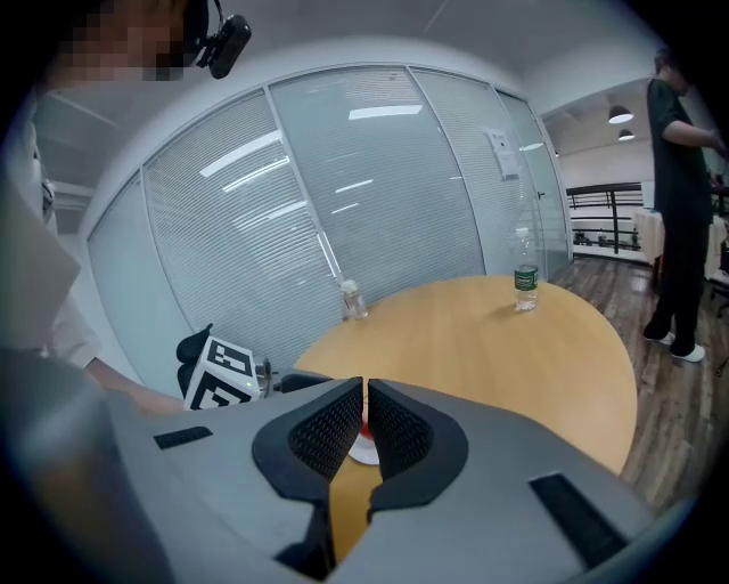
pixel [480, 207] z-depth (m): 1.086
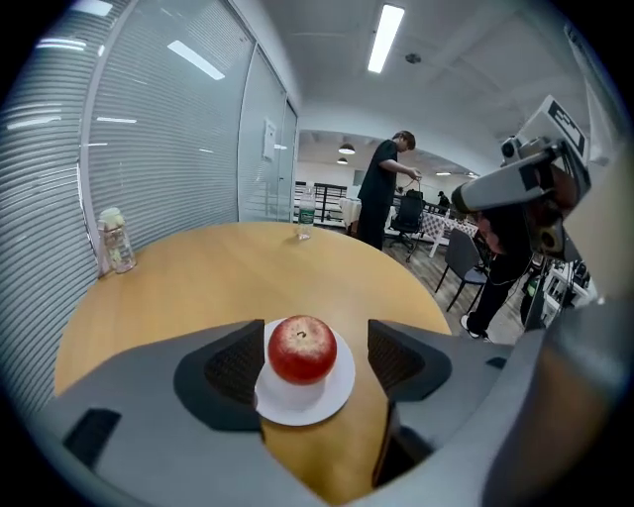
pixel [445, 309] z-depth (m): 1.304
